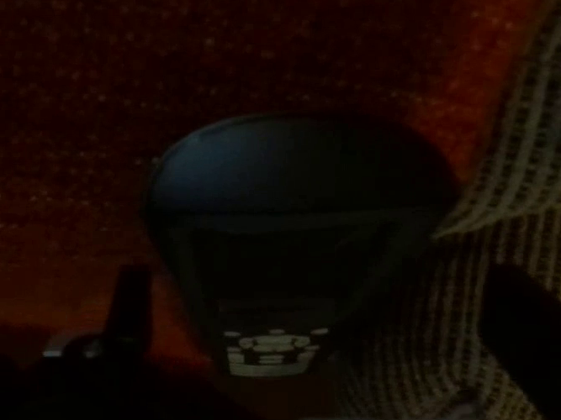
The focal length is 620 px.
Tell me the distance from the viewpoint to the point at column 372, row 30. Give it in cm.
13.6
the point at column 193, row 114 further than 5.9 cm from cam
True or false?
true
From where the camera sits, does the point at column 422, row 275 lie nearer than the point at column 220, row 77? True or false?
false
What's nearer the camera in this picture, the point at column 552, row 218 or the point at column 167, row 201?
point at column 167, row 201
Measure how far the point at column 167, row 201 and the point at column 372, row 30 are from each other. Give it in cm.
5.8
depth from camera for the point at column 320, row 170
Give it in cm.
13.8
